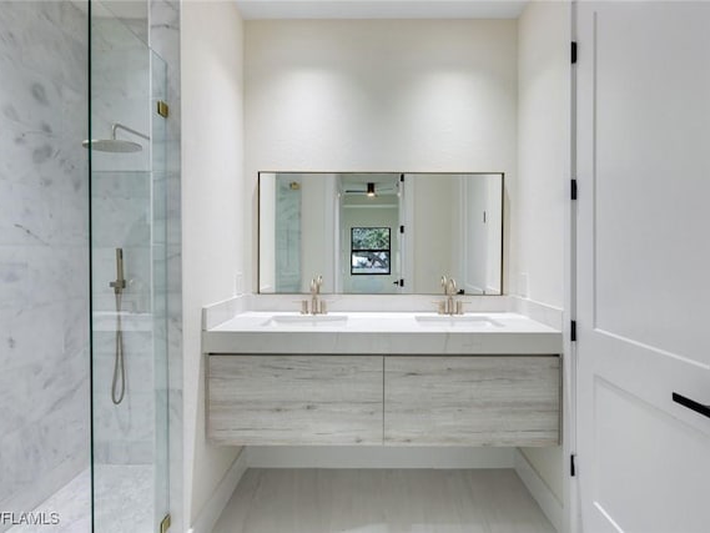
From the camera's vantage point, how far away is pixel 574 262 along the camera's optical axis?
1.75 m

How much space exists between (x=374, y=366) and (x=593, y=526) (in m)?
1.00

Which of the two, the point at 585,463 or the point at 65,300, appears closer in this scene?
the point at 585,463

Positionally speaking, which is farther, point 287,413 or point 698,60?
point 287,413

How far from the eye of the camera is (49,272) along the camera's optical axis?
2123mm

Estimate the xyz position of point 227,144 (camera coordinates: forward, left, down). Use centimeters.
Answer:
(228, 64, -62)

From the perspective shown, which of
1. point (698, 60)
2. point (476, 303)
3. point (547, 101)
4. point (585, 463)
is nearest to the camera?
point (698, 60)

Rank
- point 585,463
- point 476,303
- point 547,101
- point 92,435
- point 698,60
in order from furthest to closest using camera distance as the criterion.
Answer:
1. point 476,303
2. point 547,101
3. point 585,463
4. point 92,435
5. point 698,60

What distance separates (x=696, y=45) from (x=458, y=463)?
7.31ft

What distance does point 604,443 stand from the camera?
1.54 metres

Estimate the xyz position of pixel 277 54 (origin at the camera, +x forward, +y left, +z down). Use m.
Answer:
(2.57, 0.44, -1.22)

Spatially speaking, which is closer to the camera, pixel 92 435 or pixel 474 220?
pixel 92 435

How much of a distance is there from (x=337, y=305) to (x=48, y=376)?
4.73ft

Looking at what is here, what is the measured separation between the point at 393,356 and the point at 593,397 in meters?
0.78

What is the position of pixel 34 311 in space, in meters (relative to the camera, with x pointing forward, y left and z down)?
(2.06, 1.44, 0.20)

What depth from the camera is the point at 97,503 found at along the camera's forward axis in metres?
1.33

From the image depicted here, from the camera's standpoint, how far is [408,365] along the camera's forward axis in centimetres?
190

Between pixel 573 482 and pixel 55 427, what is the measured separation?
2305 millimetres

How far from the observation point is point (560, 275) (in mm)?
1857

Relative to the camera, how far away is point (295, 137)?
8.48 feet

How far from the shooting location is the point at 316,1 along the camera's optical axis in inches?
94.1

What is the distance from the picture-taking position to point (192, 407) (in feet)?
5.95

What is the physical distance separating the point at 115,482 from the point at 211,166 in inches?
50.8
